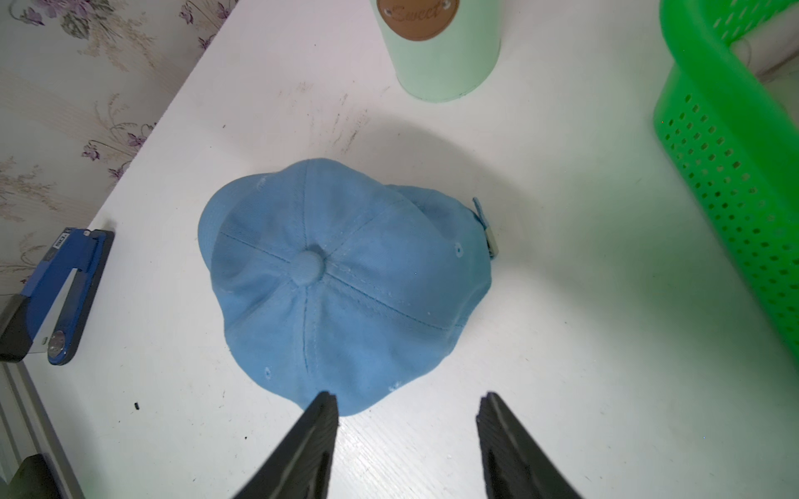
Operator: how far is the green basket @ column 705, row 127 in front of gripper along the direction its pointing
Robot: 10.8 cm
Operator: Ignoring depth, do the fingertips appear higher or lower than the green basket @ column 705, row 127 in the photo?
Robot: Lower
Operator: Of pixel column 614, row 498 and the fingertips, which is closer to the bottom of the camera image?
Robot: Pixel column 614, row 498
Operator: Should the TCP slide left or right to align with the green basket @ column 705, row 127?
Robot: Right
